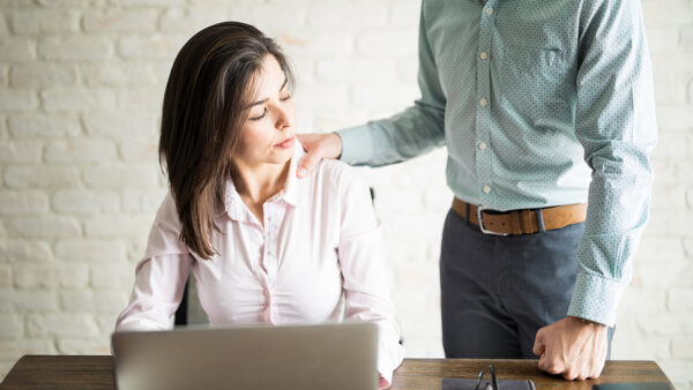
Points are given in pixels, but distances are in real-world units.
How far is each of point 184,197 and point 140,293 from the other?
0.21 m

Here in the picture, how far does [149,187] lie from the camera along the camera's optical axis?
7.84 feet

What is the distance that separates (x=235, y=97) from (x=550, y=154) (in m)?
0.67

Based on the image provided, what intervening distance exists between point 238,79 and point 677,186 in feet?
5.38

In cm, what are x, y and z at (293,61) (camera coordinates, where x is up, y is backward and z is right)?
(46, -227, -18)

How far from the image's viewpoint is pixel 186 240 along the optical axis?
1345mm

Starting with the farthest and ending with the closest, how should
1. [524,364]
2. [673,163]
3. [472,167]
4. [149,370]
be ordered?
[673,163], [472,167], [524,364], [149,370]

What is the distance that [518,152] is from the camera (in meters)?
1.43

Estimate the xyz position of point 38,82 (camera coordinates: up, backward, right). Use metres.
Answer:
(0.40, -2.37, -1.11)

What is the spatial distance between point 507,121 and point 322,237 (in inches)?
18.5

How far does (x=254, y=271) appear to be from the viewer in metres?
1.36

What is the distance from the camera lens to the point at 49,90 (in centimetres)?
237

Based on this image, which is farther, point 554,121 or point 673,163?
point 673,163

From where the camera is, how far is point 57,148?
240 cm

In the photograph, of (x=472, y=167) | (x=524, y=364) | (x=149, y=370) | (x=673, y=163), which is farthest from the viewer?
(x=673, y=163)

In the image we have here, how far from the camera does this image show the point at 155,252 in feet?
4.48

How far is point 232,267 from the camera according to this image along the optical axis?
53.6 inches

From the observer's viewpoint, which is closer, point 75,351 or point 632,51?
point 632,51

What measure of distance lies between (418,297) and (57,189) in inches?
54.4

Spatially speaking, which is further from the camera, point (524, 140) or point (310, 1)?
point (310, 1)

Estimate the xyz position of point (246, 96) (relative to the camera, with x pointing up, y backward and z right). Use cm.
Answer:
(19, -130, -20)

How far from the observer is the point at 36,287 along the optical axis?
8.20 feet

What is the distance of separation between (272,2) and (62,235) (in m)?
1.15
